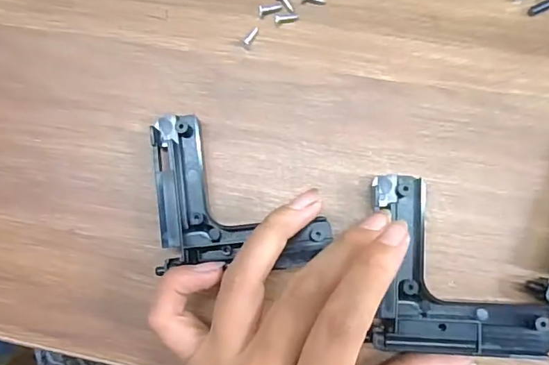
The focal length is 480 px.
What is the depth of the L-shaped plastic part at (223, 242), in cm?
21.7
